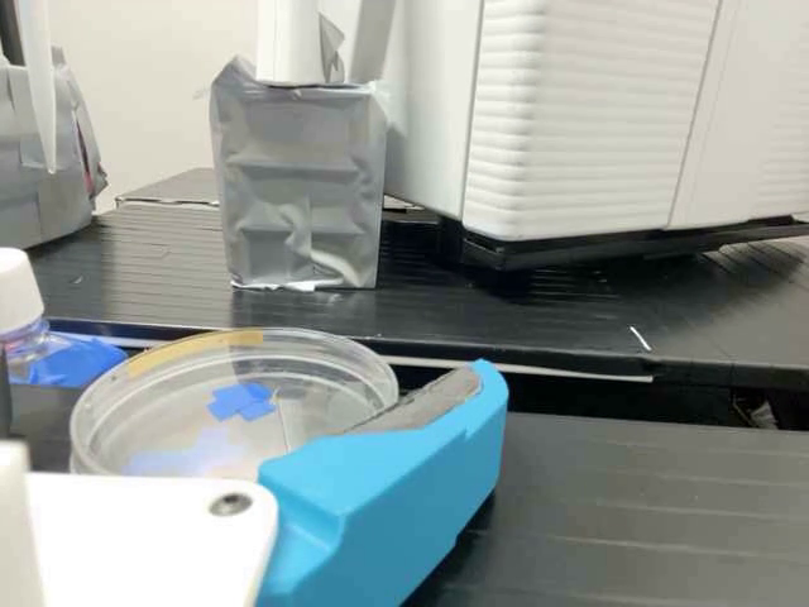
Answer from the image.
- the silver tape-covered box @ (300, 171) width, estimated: 9.1 cm.
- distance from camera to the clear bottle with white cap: 23.0 cm.
